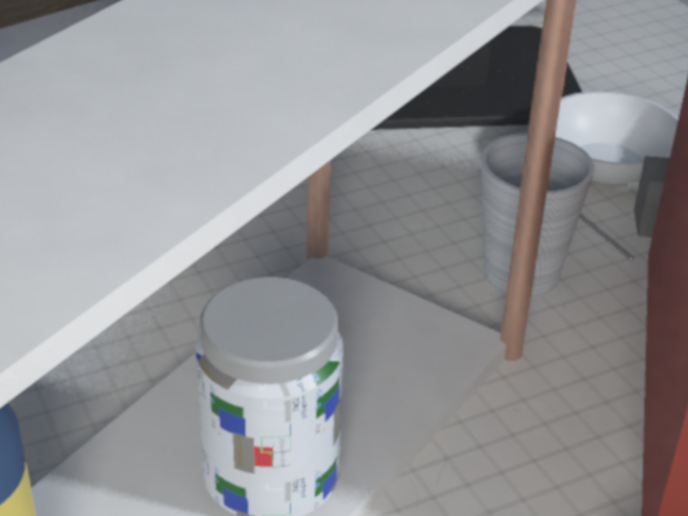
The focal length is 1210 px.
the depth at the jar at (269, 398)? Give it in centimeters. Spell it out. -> Sixty centimetres.
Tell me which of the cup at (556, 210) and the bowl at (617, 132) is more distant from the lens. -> The bowl.
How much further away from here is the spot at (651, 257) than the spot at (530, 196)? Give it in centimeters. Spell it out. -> Fourteen centimetres.
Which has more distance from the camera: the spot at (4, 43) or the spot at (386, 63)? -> The spot at (4, 43).
